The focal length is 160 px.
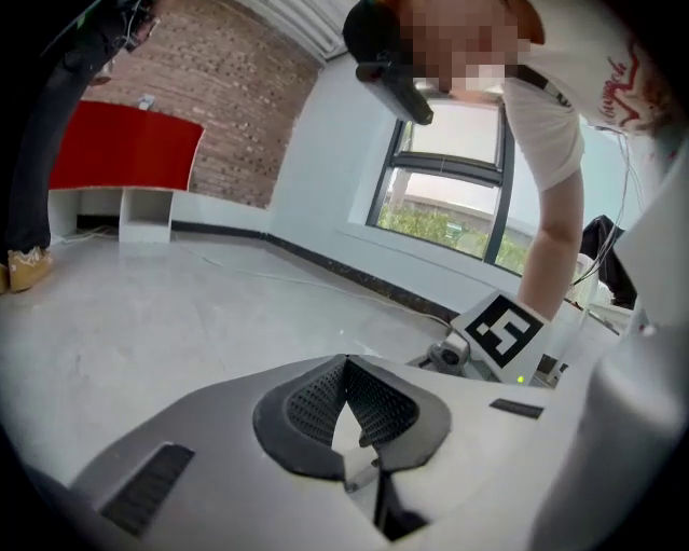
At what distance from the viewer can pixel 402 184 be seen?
124.8cm

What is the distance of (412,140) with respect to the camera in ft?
3.78

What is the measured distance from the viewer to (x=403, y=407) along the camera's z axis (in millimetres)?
61

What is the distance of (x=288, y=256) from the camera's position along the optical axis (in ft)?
4.27

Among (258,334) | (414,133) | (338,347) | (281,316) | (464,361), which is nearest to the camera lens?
(464,361)

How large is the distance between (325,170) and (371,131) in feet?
1.60

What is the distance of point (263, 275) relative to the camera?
744 mm

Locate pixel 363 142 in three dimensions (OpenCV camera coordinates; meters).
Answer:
(0.142, -0.995, 1.015)

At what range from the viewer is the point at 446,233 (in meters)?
1.09

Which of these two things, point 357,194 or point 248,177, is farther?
point 248,177

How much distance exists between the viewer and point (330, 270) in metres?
1.21

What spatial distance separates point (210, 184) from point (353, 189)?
51.12 inches

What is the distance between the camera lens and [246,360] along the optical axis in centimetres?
28.6

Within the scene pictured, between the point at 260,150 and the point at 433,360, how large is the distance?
2.07 metres

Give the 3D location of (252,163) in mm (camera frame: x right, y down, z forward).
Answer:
(-940, -1150, 1347)

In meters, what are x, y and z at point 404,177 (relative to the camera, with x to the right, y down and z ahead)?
(0.518, -0.849, 1.229)

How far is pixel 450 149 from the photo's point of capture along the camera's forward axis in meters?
0.98

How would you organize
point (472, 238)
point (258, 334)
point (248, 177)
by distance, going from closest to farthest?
point (258, 334)
point (472, 238)
point (248, 177)

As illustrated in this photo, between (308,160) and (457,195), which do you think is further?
(308,160)

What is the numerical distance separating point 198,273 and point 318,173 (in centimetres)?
120.0

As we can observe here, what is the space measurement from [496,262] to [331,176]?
137.0 cm

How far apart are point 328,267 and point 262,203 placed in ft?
3.82
